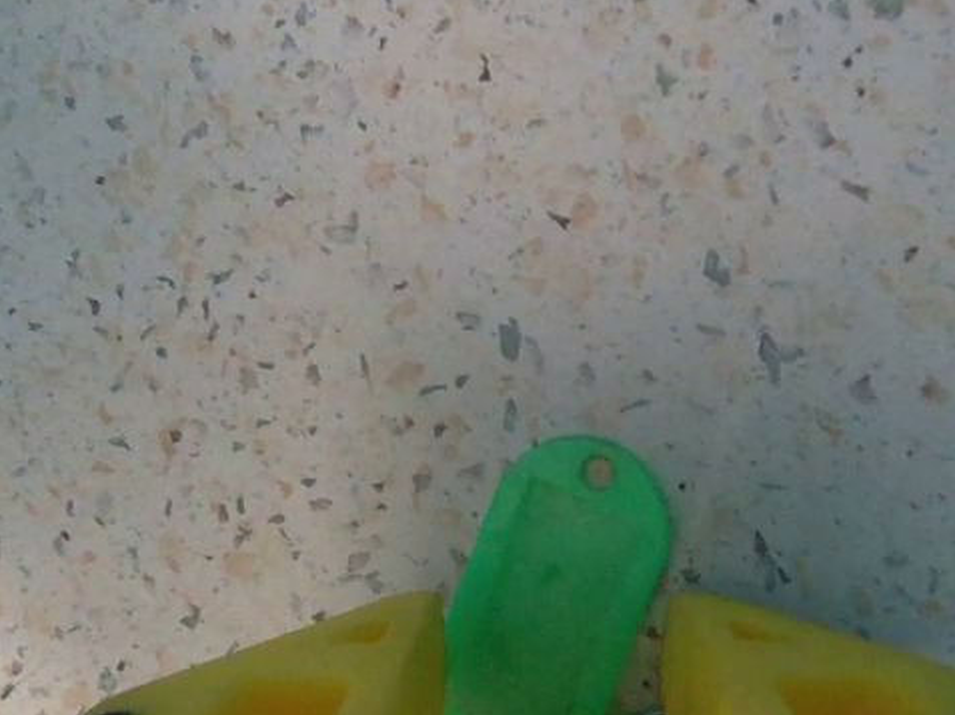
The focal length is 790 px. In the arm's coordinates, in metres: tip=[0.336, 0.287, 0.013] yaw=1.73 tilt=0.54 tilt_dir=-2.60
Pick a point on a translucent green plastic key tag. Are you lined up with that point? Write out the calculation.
Translucent green plastic key tag: at (569, 557)
Where the gripper would land: (560, 624)
Error right in the image ~ 0.001 m
Error up in the image ~ 0.008 m
Image right, in the arm's axes = (cos(yaw), sin(yaw)) = (cos(1.73), sin(1.73)) = (-0.159, 0.987)
Image up, in the arm's axes = (-sin(yaw), cos(yaw)) = (-0.987, -0.159)
Move = error right * image right + error up * image up = 0.001 * (-0.159, 0.987) + 0.008 * (-0.987, -0.159) = (-0.008, 0.000) m
New position = tip + move = (0.336, 0.287) + (-0.008, 0.000) = (0.328, 0.287) m
Length of the move = sqrt((-0.008)**2 + 0.000**2) = 0.008 m
Lined up (within 0.02 m)? 0.008 < 0.02, so yes
